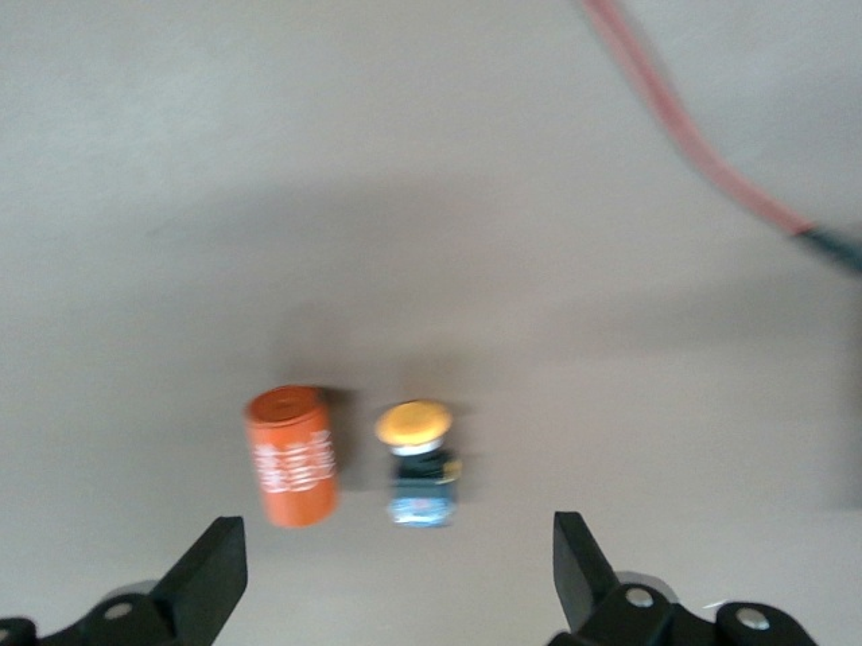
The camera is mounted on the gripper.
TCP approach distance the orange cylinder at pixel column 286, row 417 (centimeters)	14.2
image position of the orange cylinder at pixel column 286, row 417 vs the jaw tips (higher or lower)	higher
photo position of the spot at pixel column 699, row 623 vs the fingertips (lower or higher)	lower
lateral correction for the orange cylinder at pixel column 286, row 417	left
